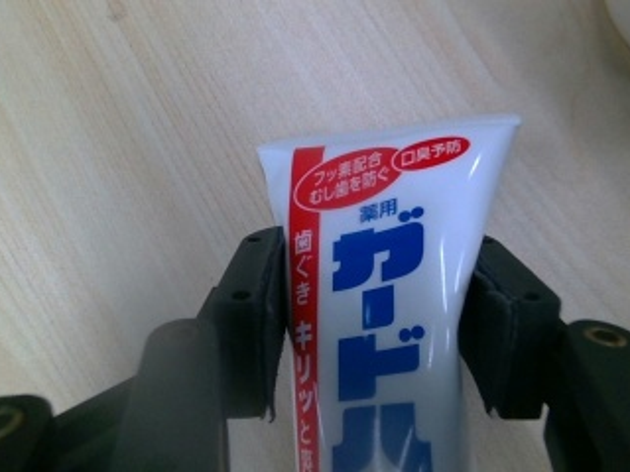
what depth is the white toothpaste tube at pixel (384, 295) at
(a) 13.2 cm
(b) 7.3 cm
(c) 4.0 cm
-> (b)
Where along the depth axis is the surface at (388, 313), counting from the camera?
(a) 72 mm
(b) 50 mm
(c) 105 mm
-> (a)
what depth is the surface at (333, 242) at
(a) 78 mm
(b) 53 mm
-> (a)
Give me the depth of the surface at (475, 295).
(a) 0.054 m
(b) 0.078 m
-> (b)
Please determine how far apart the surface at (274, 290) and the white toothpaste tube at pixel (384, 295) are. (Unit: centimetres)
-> 2.0 cm
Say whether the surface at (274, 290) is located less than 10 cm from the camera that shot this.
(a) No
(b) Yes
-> (b)
